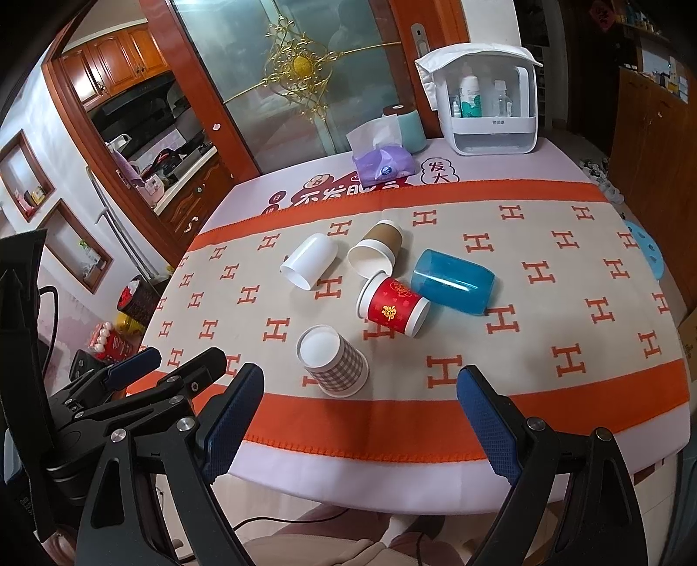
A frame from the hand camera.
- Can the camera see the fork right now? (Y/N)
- N
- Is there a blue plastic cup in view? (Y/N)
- Y
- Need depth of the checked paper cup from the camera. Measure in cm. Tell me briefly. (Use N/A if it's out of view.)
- The distance between the lens and the checked paper cup is 28.5 centimetres.
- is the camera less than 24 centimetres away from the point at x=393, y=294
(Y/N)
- N
